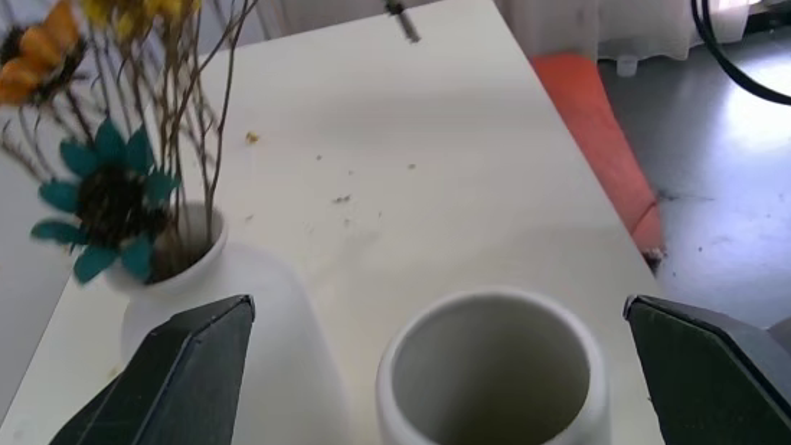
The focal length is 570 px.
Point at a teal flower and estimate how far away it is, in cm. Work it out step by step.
Location: (115, 199)
Edge pixels: (81, 283), (122, 138)
Span in the image = √((122 − 81)² + (283 − 138)²) = 151 px
Physical span ≈ 4.3 cm
Depth = focal length × physical span / span in the image = 570 × 4.3 / 151 = 16.2 cm
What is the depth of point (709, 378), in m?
0.078
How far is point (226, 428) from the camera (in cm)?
9.0
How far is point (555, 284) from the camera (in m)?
0.315
